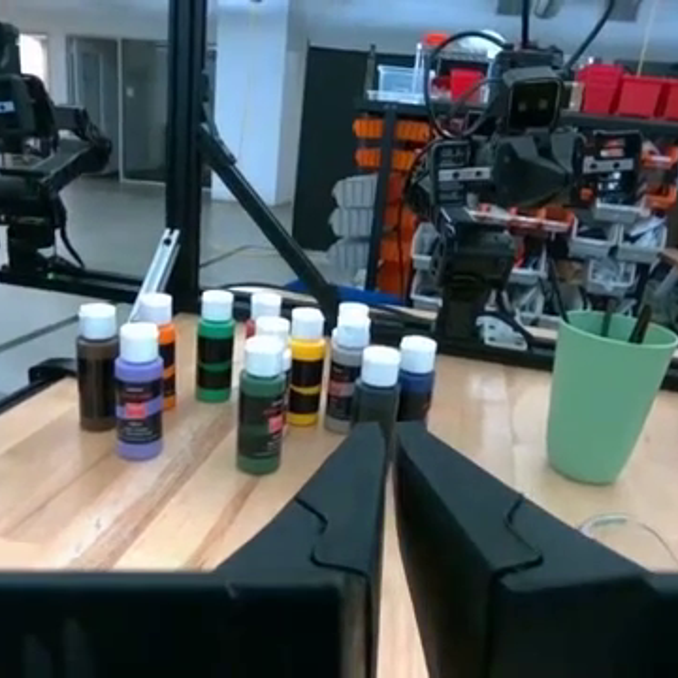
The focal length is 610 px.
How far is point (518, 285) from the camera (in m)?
2.256
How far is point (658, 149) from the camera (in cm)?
200.3
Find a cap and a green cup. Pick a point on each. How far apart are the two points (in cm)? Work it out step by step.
Cap: at (98, 313), depth ≈ 46.5 cm
Green cup: at (609, 370), depth ≈ 44.1 cm
Offset in the image plane ≈ 38.2 cm
Depth offset = 46.5 − 44.1 = 2.4 cm
Distance = √(offset in the image plane² + depth offset²) = √(38.2² + 2.4²) = 38.3 cm
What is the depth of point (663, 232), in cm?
204.3
